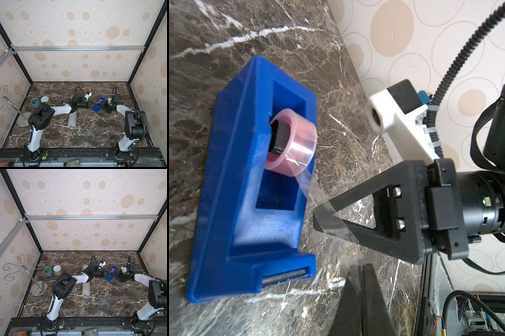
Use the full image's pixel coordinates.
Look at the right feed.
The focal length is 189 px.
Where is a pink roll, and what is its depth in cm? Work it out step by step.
Location: (297, 146)
Edge pixels: (288, 175), (296, 113)
Size in pixels = sqrt((296 - 288)^2 + (175 - 113)^2) = 63 px
Physical size ≈ 4.1 cm
Depth = focal length * physical size / size in pixels = 189 * 4.1 / 63 = 12.3 cm
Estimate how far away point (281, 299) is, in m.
0.169
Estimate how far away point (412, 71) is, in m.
0.467
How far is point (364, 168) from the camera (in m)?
0.356
